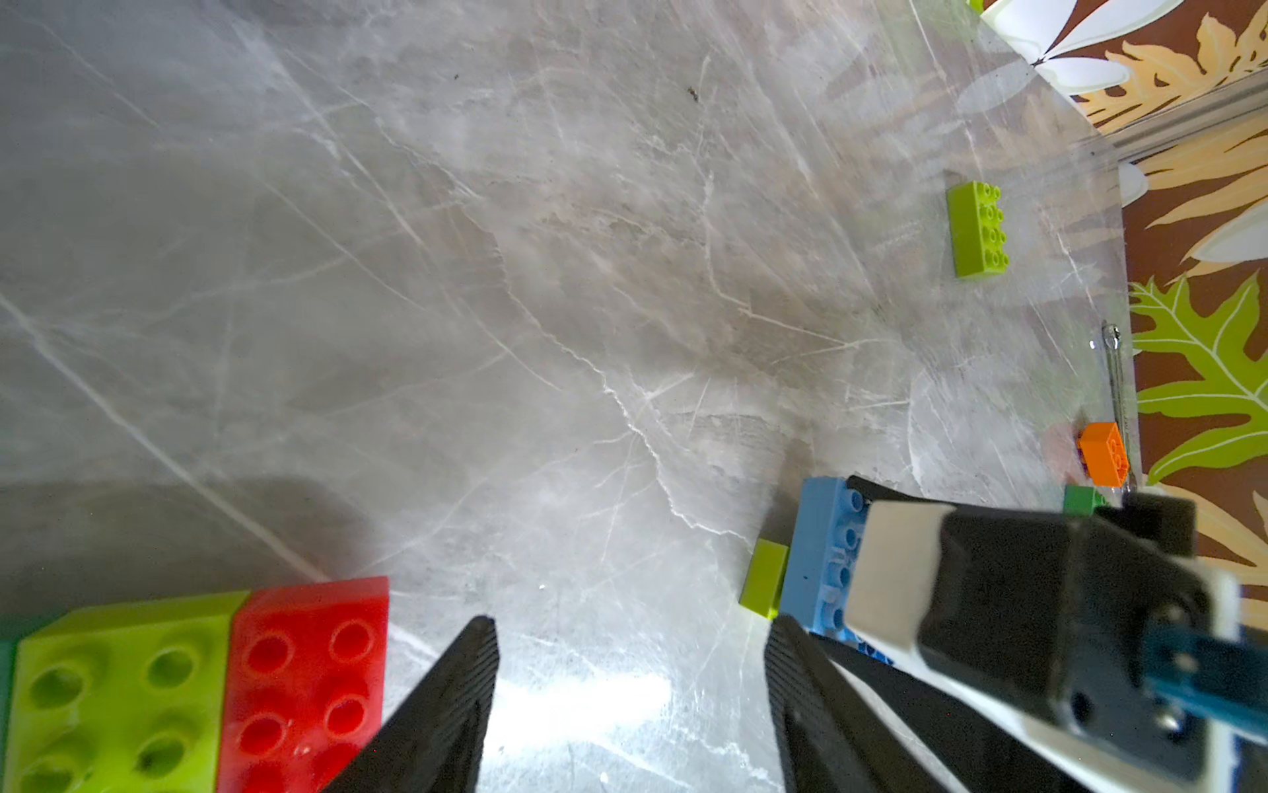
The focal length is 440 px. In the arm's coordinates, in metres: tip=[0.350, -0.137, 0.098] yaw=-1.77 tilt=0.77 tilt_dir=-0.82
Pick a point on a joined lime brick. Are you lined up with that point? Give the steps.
Joined lime brick: at (117, 693)
Going straight down, the gripper lands at: (522, 561)
Gap right in the picture ≈ -0.093 m
Gap up in the picture ≈ -0.006 m
Picture right, in the arm's axes = (cos(yaw), sin(yaw)) = (cos(-1.77), sin(-1.77)) = (-0.198, -0.980)
Picture up, in the arm's axes = (-sin(yaw), cos(yaw)) = (0.980, -0.198)
Move = gap right * picture right + gap up * picture up = -0.093 * (-0.198, -0.980) + (-0.006) * (0.980, -0.198) = (0.013, 0.092) m
Goal = tip + move = (0.350, -0.137) + (0.013, 0.092) = (0.363, -0.045) m
Length of the move = sqrt(0.013^2 + 0.092^2) = 0.093 m
Lined up (within 0.02 m)? 0.093 >= 0.02, so no
